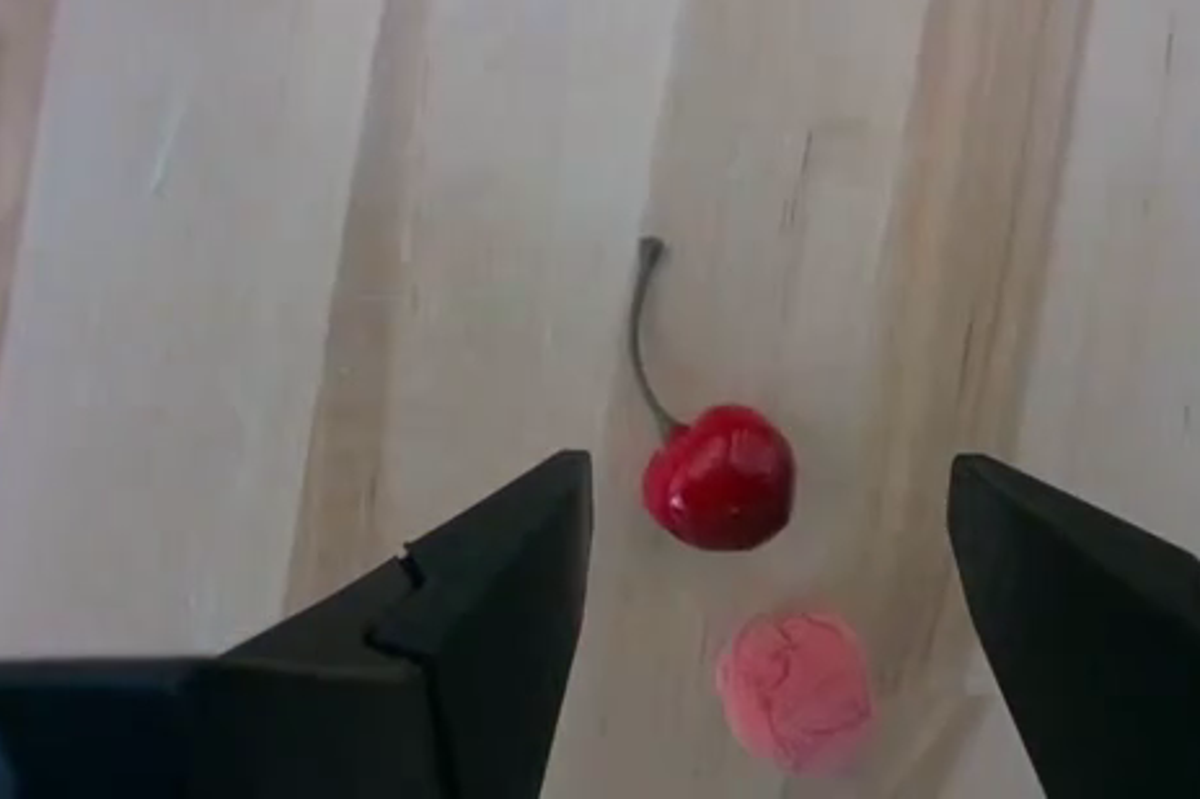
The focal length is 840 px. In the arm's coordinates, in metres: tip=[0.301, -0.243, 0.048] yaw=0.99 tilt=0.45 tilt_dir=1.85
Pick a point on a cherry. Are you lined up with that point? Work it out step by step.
Cherry: at (722, 464)
Spot straight below the gripper: (736, 470)
Gap right in the picture ~ -0.002 m
Gap up in the picture ~ 0.001 m
Picture right, in the arm's axes = (cos(yaw), sin(yaw)) = (cos(0.99), sin(0.99)) = (0.549, 0.836)
Picture up, in the arm's axes = (-sin(yaw), cos(yaw)) = (-0.836, 0.549)
Move = gap right * picture right + gap up * picture up = -0.002 * (0.549, 0.836) + 0.001 * (-0.836, 0.549) = (-0.002, -0.001) m
Target = tip + move = (0.301, -0.243) + (-0.002, -0.001) = (0.299, -0.244) m
Length of the move = sqrt((-0.002)**2 + (-0.001)**2) = 0.002 m
Lined up (within 0.02 m)? 0.002 < 0.02, so yes
